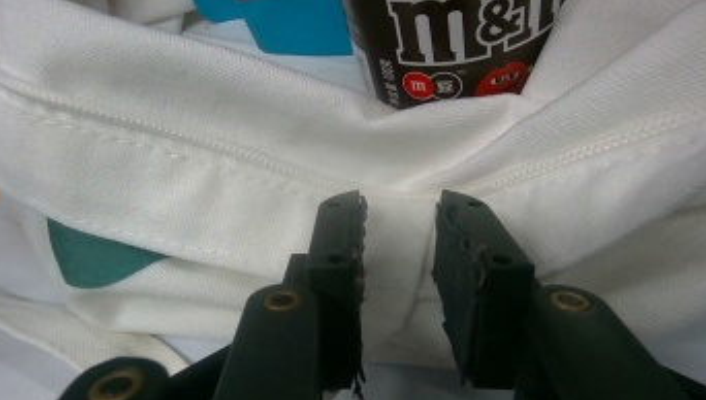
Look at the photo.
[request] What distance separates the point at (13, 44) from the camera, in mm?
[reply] 93
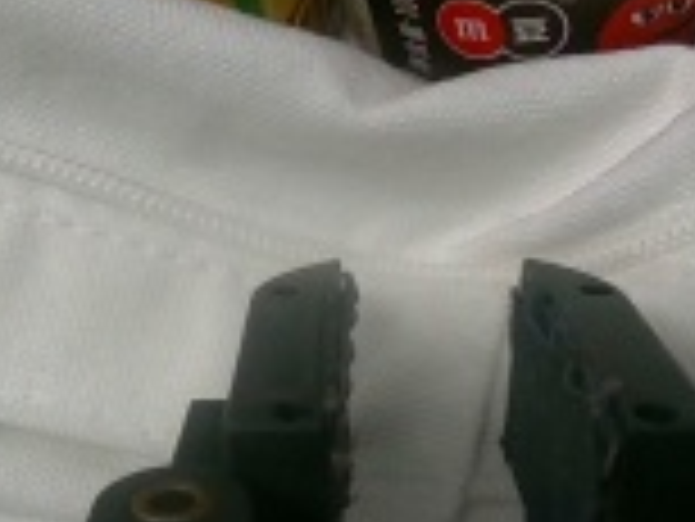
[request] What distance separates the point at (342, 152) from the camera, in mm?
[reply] 118
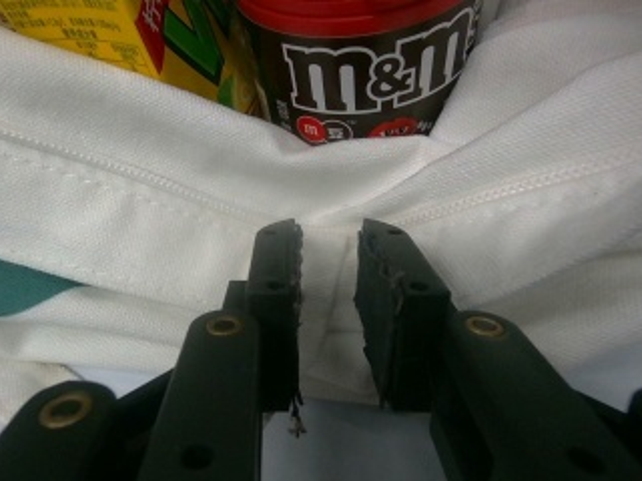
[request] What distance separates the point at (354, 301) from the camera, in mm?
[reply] 98
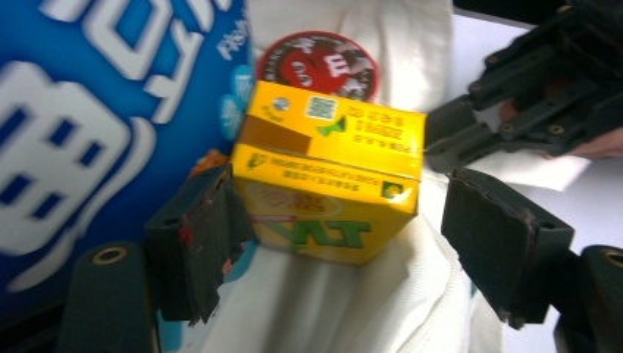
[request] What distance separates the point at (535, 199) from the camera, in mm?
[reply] 221
